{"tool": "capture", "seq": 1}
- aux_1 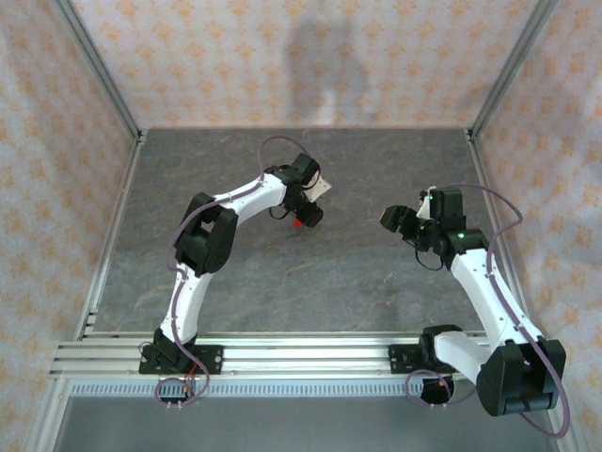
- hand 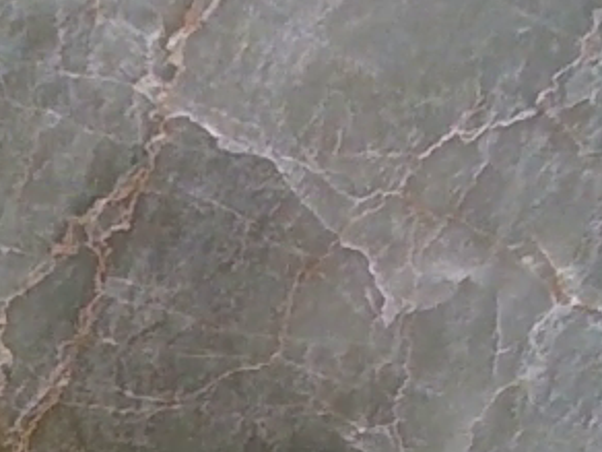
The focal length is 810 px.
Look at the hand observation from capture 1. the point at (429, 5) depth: 110 mm
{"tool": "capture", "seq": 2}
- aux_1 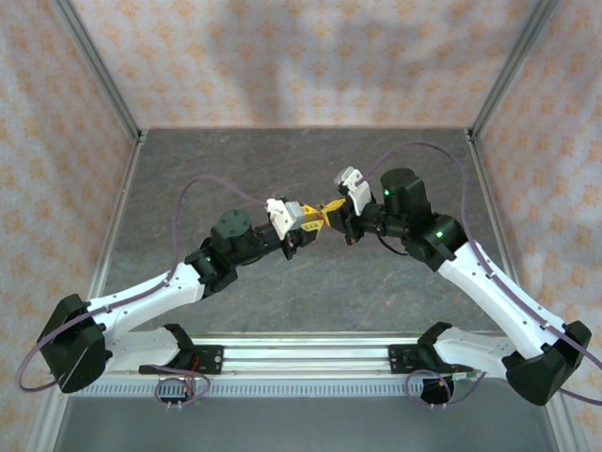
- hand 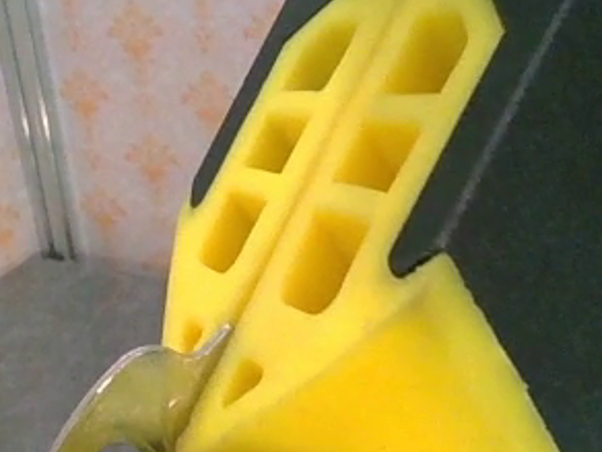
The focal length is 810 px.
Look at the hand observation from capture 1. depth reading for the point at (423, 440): 110 mm
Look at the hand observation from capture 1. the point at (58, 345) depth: 102 mm
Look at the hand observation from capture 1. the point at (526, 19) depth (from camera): 112 mm
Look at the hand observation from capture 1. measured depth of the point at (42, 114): 102 mm
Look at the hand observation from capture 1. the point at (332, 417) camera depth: 108 mm
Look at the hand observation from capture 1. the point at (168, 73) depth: 104 mm
